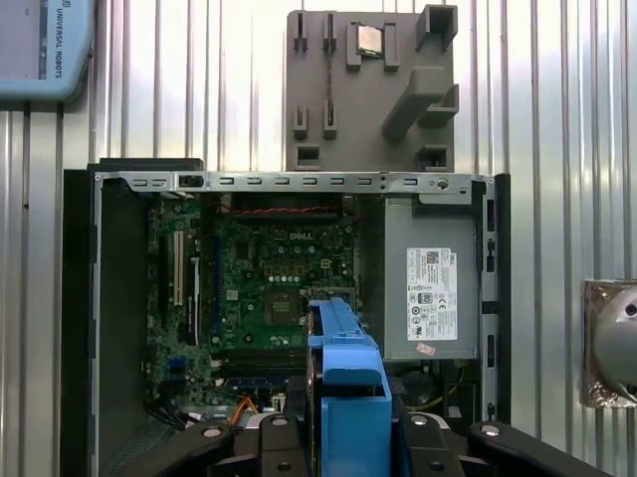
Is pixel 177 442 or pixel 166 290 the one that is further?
pixel 166 290

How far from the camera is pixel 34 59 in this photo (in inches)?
17.80

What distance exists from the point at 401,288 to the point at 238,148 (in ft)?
0.912

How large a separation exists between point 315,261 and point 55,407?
0.362 m

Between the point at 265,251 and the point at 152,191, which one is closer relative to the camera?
the point at 152,191

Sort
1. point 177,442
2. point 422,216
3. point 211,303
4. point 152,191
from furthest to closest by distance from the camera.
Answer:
1. point 211,303
2. point 422,216
3. point 152,191
4. point 177,442

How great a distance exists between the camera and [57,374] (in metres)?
0.474

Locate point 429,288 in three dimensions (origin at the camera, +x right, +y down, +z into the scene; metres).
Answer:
(0.095, 0.037, 0.332)

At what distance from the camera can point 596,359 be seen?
48.5cm

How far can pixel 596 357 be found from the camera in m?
0.484

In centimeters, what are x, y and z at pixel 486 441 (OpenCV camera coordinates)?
(4.5, 5.3, 10.5)

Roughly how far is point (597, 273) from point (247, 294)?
1.454ft

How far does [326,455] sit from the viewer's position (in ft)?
0.378

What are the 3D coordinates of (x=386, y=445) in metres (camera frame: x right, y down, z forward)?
(0.021, 0.060, 0.116)

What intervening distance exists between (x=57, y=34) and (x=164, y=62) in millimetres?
117

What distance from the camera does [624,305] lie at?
470mm

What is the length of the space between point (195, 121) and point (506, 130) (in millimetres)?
393

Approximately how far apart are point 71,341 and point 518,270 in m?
0.488

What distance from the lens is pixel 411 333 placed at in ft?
1.086

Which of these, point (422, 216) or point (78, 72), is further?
point (78, 72)

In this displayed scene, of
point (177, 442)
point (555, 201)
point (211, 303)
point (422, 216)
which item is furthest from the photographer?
point (555, 201)

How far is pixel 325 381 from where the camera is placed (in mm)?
120

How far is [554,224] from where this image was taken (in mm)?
499
